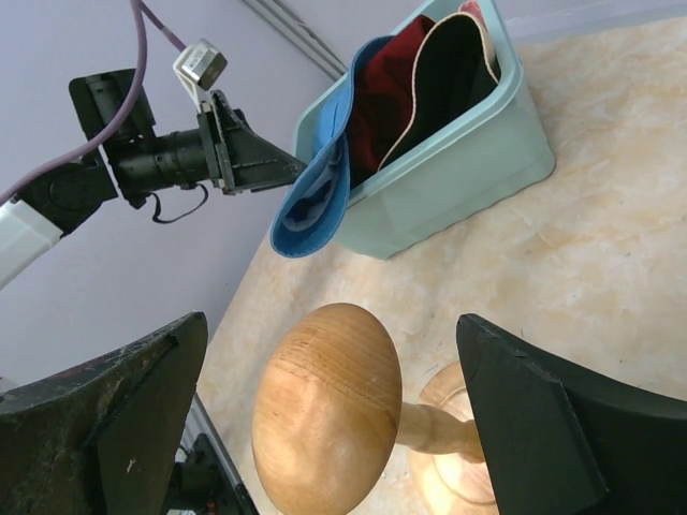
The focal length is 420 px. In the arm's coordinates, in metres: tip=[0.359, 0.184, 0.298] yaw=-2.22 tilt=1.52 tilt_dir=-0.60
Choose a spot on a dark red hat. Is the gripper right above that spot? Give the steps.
Dark red hat: pixel (381, 97)
Going straight down, the gripper lands at: (595, 446)
Offset right in the picture ≈ -0.034 m
Offset up in the picture ≈ 0.279 m
Picture right, in the arm's axes = (cos(yaw), sin(yaw)) = (cos(-2.22), sin(-2.22)) = (-0.605, -0.797)
Picture up, in the arm's axes = (-sin(yaw), cos(yaw)) = (0.797, -0.605)
Move = offset right × picture right + offset up × picture up = -0.034 × (-0.605, -0.797) + 0.279 × (0.797, -0.605) = (0.243, -0.142) m
Target = tip + move = (0.359, 0.184) + (0.243, -0.142) = (0.602, 0.042) m
Distance to move = √(0.243² + (-0.142)²) = 0.281 m
Lined up (within 0.02 m)? 0.281 ≥ 0.02, so no
